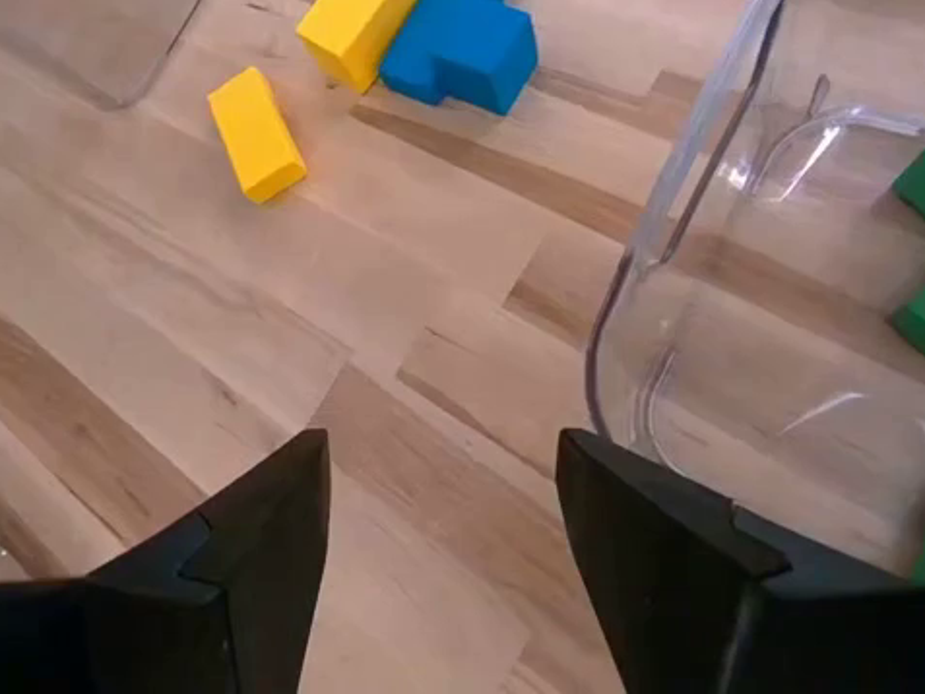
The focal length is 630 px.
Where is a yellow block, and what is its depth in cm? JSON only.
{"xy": [266, 157], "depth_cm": 28.7}
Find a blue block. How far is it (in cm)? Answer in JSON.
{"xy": [460, 55], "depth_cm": 24.7}
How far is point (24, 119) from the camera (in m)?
0.371
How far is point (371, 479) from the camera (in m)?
0.254
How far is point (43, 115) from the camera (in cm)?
36.6
